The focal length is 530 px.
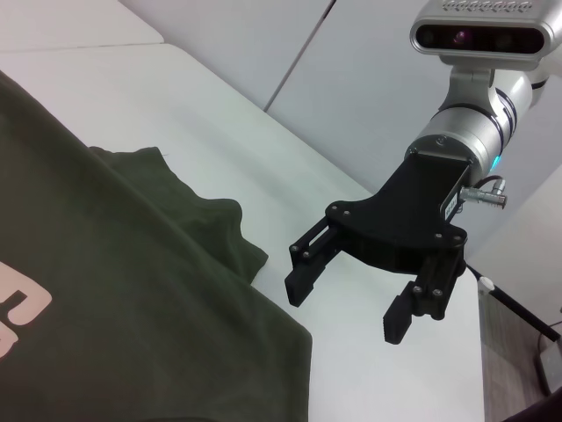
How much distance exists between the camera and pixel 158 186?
0.492m

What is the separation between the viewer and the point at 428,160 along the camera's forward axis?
36.4cm

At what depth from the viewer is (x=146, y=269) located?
0.396 metres

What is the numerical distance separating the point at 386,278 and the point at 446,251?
338 millimetres

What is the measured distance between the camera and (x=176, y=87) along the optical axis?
2.317 feet

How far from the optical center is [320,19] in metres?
0.763

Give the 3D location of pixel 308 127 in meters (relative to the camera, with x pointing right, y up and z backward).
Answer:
(0.051, 0.134, -0.821)

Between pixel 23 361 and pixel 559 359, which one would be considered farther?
pixel 559 359

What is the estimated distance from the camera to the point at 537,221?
7.132 ft

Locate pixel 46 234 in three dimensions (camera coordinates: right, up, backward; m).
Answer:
(-0.158, -0.014, -0.373)

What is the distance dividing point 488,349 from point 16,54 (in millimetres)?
1988

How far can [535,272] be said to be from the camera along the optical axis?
2.270 meters

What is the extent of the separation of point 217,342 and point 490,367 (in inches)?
72.92

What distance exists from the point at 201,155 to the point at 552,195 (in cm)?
191.5

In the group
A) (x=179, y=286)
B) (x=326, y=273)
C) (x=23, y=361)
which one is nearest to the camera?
(x=23, y=361)

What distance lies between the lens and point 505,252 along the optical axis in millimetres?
2289

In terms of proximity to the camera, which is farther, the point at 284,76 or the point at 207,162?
the point at 284,76

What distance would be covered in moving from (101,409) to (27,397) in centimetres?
3.9

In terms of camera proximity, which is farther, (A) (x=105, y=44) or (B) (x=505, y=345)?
(B) (x=505, y=345)

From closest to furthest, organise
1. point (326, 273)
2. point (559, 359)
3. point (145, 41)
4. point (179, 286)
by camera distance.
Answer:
point (179, 286)
point (326, 273)
point (145, 41)
point (559, 359)

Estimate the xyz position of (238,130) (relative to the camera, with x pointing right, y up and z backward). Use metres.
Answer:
(-0.049, 0.112, -0.713)

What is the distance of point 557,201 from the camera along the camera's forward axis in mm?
2118

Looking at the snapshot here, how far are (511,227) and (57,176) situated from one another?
2138mm
